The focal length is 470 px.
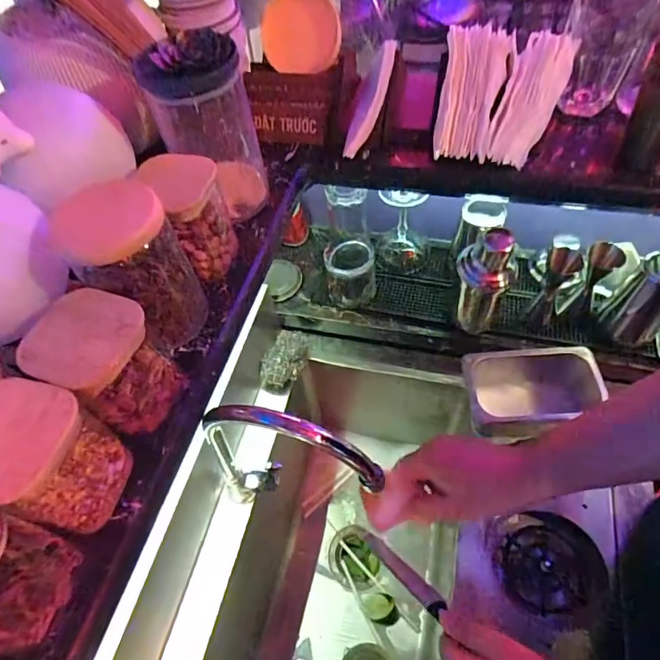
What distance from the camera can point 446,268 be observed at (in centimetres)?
78.4

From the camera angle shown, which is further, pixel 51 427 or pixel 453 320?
pixel 453 320

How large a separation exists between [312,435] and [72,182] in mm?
329

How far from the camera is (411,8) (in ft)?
5.904

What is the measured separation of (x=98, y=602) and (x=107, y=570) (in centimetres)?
2.3

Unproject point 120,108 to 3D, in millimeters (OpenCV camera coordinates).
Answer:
(-261, -276, 583)

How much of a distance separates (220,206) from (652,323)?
1.967ft

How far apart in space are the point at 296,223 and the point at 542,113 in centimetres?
42.5

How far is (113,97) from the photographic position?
1.879 ft

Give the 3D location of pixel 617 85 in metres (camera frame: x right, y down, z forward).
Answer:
(0.372, -0.316, 0.608)

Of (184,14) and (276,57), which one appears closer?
(184,14)

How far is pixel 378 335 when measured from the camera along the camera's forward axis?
0.768 metres

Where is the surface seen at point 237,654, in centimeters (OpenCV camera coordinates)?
(-18.3, 64.1, 92.8)

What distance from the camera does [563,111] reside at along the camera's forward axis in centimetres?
64.3

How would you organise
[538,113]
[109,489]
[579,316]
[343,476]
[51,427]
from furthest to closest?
[343,476] > [579,316] > [538,113] > [109,489] > [51,427]

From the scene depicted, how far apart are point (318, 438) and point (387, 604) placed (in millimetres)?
589

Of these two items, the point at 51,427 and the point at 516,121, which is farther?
the point at 516,121

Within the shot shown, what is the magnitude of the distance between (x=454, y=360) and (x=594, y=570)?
1.106 feet

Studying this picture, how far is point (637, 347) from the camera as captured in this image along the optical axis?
672 millimetres

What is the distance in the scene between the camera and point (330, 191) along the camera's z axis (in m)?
0.693

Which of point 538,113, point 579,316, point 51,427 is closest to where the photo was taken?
point 51,427

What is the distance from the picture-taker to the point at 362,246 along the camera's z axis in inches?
29.62

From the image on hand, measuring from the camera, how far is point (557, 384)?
67.9 centimetres
